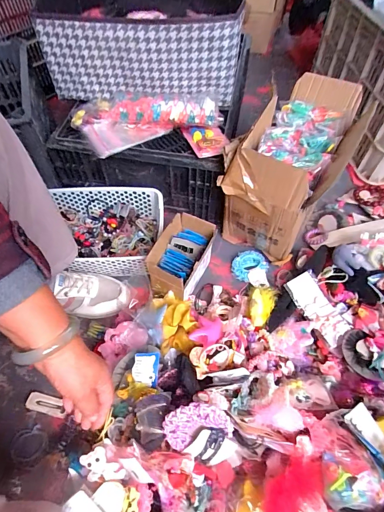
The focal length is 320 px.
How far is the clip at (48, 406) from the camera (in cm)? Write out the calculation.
Edges: (25, 401), (66, 412)
Actual size ≈ 7.4 cm
Size in the image = √((66 − 25)² + (412 − 401)²) = 42 px
Distance = focal length × actual size ÷ size in the image = 320 × 7.4 ÷ 42 = 56.4 cm
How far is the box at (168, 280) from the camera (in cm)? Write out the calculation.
Edges: (196, 216), (157, 294)
Actual size ≈ 17.4 cm
Size in the image = √((196 − 157)² + (294 − 216)²) = 87 px
Distance = focal length × actual size ÷ size in the image = 320 × 17.4 ÷ 87 = 64.0 cm
